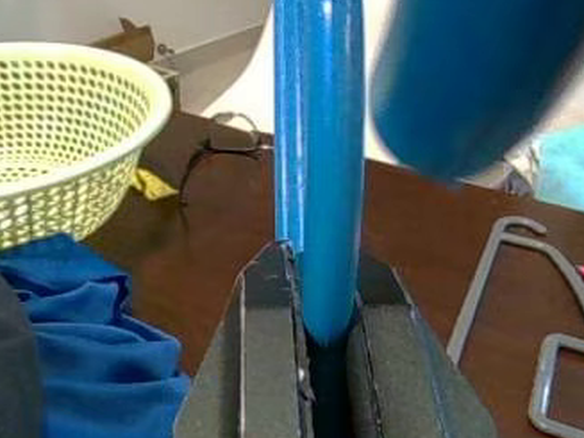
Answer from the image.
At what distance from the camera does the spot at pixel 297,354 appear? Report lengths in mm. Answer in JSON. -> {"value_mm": 79}
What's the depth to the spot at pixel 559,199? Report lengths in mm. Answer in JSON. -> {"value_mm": 695}
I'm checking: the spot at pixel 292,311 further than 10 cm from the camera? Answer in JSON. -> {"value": false}
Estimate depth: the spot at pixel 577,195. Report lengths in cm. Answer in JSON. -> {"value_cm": 69.4}
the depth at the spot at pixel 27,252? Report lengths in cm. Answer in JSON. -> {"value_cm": 46.2}
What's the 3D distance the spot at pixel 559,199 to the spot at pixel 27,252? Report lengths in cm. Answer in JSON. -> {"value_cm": 49.1}
